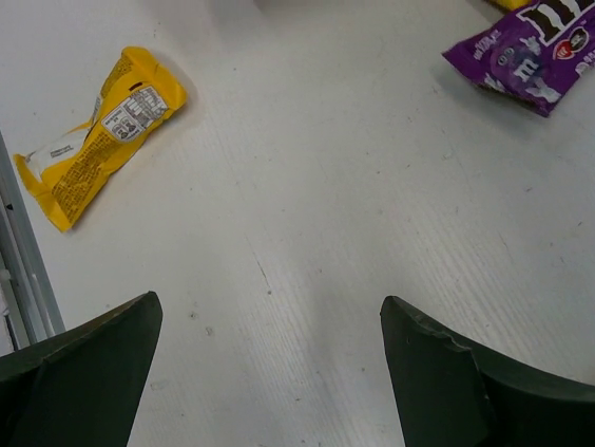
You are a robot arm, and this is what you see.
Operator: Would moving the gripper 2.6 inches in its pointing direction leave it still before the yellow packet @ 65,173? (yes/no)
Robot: yes
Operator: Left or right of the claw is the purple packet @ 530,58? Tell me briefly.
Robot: Right, judging by the image.
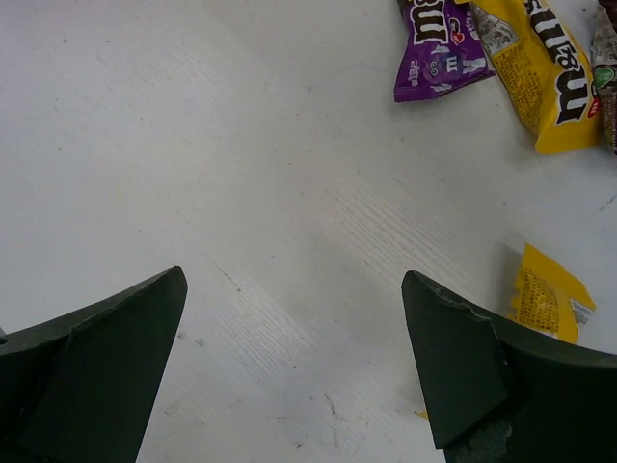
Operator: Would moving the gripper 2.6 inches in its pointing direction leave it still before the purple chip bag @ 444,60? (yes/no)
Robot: yes
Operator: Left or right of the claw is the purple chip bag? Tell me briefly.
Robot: Right, judging by the image.
